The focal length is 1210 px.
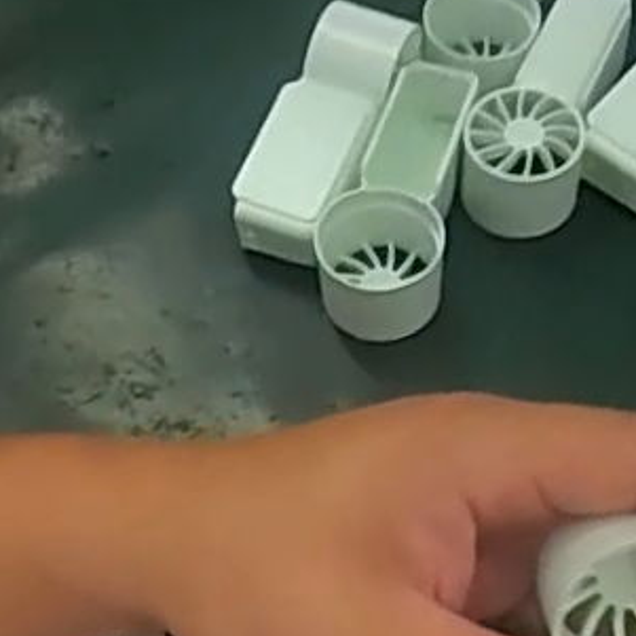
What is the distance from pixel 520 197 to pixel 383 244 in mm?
48

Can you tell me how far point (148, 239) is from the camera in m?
0.428

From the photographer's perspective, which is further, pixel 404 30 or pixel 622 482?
pixel 404 30

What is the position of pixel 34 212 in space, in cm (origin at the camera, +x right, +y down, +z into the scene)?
(-9.9, -3.7, 43.3)

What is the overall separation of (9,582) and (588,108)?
9.50 inches

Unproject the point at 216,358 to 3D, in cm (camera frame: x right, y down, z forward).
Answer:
(-3.4, 1.3, 40.4)

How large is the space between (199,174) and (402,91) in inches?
3.06

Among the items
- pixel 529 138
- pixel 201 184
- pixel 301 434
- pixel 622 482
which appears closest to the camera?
pixel 622 482

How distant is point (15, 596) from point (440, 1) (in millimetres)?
260

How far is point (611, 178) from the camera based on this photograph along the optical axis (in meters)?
0.402

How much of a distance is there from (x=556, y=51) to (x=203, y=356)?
158 mm

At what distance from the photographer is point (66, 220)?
436 millimetres

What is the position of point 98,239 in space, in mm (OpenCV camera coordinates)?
(-77, -27, 431)

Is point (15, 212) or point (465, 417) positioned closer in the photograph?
point (465, 417)

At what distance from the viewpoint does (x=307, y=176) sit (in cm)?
39.9

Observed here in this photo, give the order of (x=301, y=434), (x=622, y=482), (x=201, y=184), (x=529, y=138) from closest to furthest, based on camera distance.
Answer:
(x=622, y=482)
(x=301, y=434)
(x=529, y=138)
(x=201, y=184)

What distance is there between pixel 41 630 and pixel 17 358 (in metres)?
0.138

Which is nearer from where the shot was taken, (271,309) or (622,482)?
(622,482)

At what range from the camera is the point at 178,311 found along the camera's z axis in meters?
0.408

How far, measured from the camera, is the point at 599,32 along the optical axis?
16.36 inches

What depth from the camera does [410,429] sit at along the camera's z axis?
25.0 cm

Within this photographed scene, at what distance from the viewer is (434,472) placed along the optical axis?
24.1 centimetres

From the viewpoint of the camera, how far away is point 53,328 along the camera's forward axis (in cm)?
40.5
